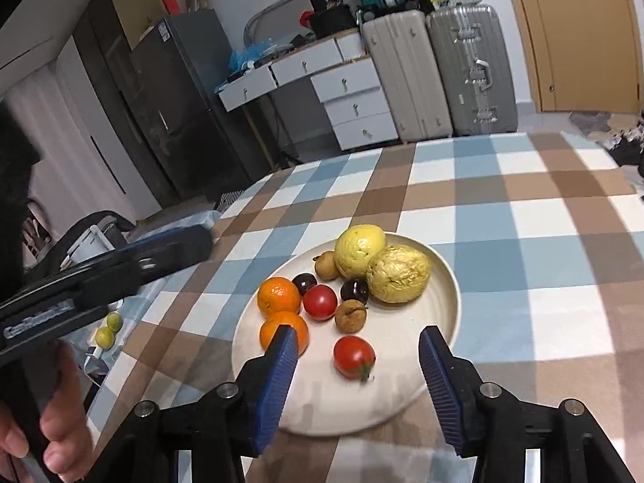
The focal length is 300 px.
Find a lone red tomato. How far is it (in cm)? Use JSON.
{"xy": [354, 356], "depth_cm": 22.7}
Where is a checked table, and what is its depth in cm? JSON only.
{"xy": [562, 227], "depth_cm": 27.8}
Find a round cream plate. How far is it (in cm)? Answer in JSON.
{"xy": [441, 314], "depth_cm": 25.0}
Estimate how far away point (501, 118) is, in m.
1.462
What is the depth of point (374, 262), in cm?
26.4
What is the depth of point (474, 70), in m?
1.294
